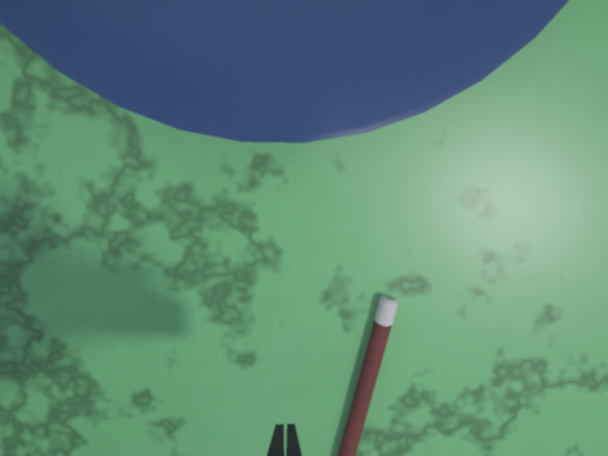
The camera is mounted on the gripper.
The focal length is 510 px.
Prompt: Is the spot at column 431, row 144 less than 30cm out from the lens?
(A) No
(B) Yes
Response: B

Prompt: Need depth of the pen @ column 368, row 375 from the camera.
(A) 21.8cm
(B) 36.2cm
Response: A

Prompt: Estimate the distance from the camera to the spot at column 15, row 453.
(A) 34.1cm
(B) 23.1cm
Response: B

Prompt: Distance of the spot at column 411, row 406 from the lens?
(A) 36.8cm
(B) 58.9cm
(C) 23.0cm
Response: C

Prompt: Measure the straight-line distance from the spot at column 411, row 406 to the pen @ column 368, row 375.
(A) 3.0cm
(B) 1.5cm
Response: A

Prompt: Give the depth of the spot at column 343, row 247 relative to the camera.
(A) 21.3cm
(B) 10.7cm
Response: A

Prompt: What depth would a depth sensor at the camera report for the spot at column 167, row 4?
(A) 29.3cm
(B) 18.3cm
Response: B

Prompt: Where along the depth axis is the spot at column 392, row 190, counting from the camera?
(A) 162.8cm
(B) 82.0cm
(C) 41.3cm
(D) 20.8cm
Response: D

